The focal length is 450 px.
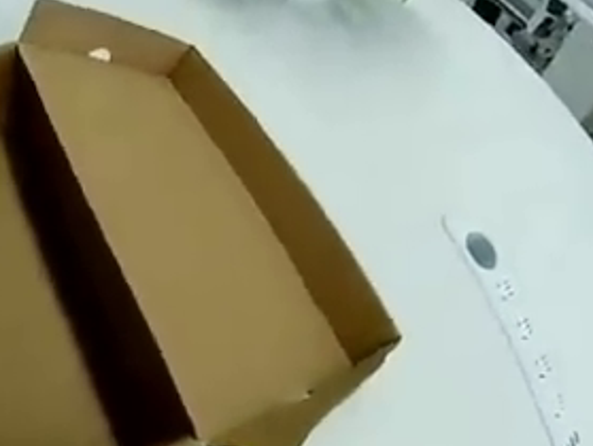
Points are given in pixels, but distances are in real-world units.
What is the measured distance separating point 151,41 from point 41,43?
98 mm

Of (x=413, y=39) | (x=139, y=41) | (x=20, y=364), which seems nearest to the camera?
(x=20, y=364)

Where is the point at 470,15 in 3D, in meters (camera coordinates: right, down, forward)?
(0.423, -0.461, 0.885)

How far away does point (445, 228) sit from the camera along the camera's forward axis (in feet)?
1.387

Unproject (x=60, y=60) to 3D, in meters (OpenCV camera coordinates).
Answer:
(-0.161, -0.125, 0.278)

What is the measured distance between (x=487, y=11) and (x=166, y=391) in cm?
353.4

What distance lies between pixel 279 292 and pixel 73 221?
13.5 cm

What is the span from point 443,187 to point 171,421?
367 millimetres

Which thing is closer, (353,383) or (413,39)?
(353,383)

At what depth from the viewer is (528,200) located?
1.696 feet

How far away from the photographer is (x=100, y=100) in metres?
0.278

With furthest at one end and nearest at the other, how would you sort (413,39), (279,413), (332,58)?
1. (413,39)
2. (332,58)
3. (279,413)

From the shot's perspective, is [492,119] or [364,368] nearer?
[364,368]

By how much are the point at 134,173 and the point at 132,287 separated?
88mm

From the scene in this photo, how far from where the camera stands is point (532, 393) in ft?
1.160

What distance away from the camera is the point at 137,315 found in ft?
0.623

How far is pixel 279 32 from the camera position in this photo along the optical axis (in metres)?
0.531

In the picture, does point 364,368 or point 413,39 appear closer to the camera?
point 364,368

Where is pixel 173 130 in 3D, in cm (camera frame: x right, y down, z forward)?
(-8.9, -7.0, 32.0)

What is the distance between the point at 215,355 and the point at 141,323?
38 mm

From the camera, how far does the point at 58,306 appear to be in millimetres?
249

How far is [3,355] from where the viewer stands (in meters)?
0.218

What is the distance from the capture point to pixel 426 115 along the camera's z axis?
52.8cm
